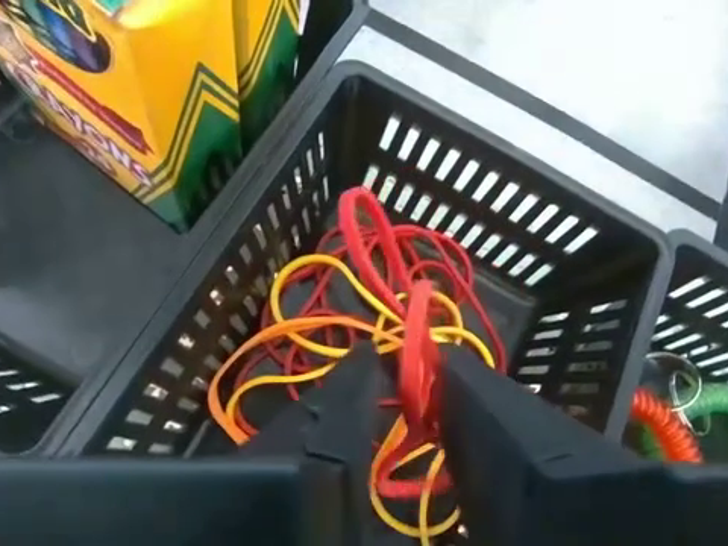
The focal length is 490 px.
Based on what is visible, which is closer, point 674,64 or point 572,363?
point 572,363

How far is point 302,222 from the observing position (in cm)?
16.3

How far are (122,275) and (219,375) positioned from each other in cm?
5.0

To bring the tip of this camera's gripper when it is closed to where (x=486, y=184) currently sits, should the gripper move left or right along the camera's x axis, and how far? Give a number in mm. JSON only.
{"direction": "right", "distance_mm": 29}

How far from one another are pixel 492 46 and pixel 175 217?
82.7 centimetres

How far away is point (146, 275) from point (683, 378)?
0.648 ft

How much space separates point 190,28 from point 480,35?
0.862m

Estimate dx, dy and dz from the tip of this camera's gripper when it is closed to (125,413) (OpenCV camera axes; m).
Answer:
(-0.065, 0.012, 0.001)

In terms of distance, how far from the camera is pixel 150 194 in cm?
15.2

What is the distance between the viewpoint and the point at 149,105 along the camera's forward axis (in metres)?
0.104

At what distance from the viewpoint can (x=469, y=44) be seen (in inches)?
32.81

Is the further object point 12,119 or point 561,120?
point 561,120

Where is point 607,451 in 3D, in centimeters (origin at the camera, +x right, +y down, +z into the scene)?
(3.0, 2.2, 5.9)

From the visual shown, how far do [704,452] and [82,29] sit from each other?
9.04 inches

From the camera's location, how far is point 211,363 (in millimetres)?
144

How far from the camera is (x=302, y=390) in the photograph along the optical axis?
15.8cm

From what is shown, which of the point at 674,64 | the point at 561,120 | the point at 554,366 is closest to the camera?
the point at 554,366

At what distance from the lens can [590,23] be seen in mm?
881

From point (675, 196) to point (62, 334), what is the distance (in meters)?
0.943

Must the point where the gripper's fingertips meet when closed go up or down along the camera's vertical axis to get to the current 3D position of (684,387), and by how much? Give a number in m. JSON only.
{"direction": "down", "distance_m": 0.024}

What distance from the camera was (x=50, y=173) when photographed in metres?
0.169

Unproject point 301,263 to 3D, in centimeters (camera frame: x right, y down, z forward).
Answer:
(-2.1, -0.3, 16.3)

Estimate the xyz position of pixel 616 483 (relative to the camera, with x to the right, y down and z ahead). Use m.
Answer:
(0.023, 0.019, 0.044)

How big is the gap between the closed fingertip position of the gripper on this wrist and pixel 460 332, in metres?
0.053

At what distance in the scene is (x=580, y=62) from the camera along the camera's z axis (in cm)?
85.8

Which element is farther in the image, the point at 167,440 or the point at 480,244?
the point at 480,244

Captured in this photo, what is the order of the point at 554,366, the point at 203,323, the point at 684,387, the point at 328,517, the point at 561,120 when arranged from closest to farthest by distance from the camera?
the point at 328,517
the point at 203,323
the point at 554,366
the point at 684,387
the point at 561,120
